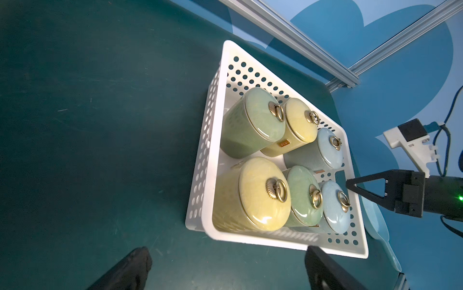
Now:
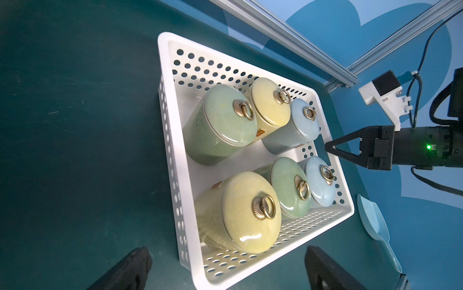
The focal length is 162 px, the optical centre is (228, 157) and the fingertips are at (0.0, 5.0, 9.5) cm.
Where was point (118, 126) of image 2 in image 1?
[127, 124]
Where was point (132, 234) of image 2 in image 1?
[141, 232]
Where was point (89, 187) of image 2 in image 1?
[98, 185]
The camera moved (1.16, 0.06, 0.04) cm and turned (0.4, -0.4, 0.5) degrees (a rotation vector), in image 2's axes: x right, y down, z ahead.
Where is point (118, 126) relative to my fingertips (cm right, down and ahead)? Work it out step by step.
Match in image 1: (127, 124)
Lens distortion: small
Without the rotation = (127, 124) rotated by (-0.4, 0.4, -0.5) degrees = (128, 126)
Disparity in x = 128 − 118 = 10 px
Pixels from centre = 128 − 228 = -100 px
Depth = (focal length × move right − pixels from centre × move ahead) / disparity = (162 × 1.16 − (-100) × 0.04) / 10 = (187.92 − (-4)) / 10 = 191.92 / 10 = 19.2 cm
Right of the camera ≈ -13.0 cm
Down from the camera ≈ -3.5 cm
Offset = (right, down, depth) − fingertips = (-13.0, -3.5, 19.2) − (0.0, 5.0, 9.5) = (-13.0, -8.5, 9.7) cm
Between the fingers? no
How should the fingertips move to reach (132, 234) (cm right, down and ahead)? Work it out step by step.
Match in image 1: (141, 232)
Lens distortion: small
Without the rotation = (141, 232) rotated by (-0.4, 0.4, -0.5) degrees = (143, 234)
Disparity in x = 143 − 132 = 11 px
Pixels from centre = 143 − 228 = -85 px
Depth = (focal length × move right − pixels from centre × move ahead) / disparity = (162 × 1.16 − (-85) × 0.04) / 11 = (187.92 − (-3.4)) / 11 = 191.32 / 11 = 17.4 cm
Right of the camera ≈ -10.3 cm
Down from the camera ≈ 7.6 cm
Offset = (right, down, depth) − fingertips = (-10.3, 7.6, 17.4) − (0.0, 5.0, 9.5) = (-10.3, 2.6, 7.9) cm
Between the fingers? no
